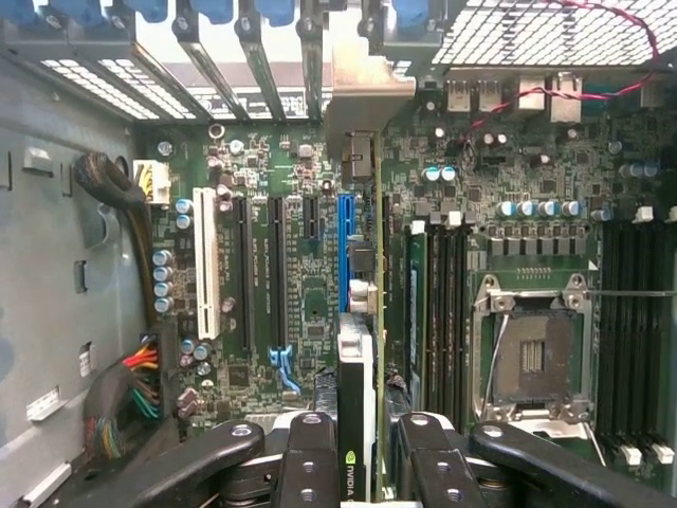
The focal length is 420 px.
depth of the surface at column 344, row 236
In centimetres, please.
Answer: 24.5 cm
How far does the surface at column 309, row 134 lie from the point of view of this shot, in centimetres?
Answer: 24.7 cm
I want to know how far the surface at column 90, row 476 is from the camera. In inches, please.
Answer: 6.7 in
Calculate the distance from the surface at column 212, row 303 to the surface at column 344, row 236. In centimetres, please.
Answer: 8.5 cm
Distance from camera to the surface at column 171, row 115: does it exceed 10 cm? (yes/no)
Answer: yes
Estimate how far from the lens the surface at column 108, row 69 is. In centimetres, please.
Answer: 15.7 cm
